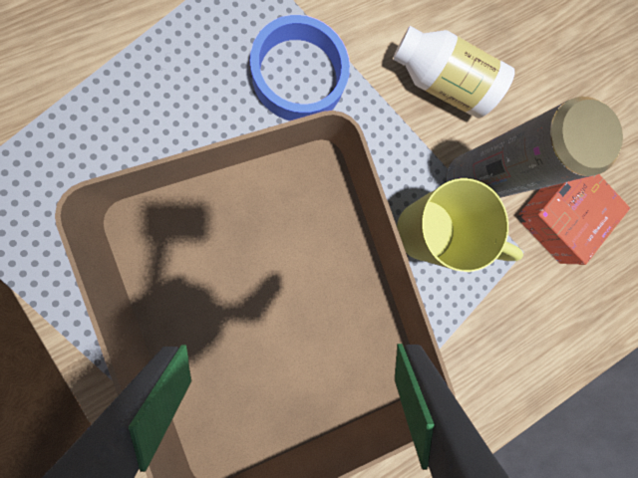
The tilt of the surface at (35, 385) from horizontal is 90°.
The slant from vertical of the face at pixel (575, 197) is 90°.
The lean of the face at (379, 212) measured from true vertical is 0°.
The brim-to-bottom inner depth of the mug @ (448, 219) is 3 inches.
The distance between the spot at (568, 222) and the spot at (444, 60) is 8 inches.
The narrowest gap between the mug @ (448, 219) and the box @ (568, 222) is 2 inches.
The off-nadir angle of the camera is 9°.
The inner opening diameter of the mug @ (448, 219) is 3 inches.
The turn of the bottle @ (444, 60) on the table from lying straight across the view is 24°.
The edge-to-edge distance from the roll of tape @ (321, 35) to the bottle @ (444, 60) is 2 inches.
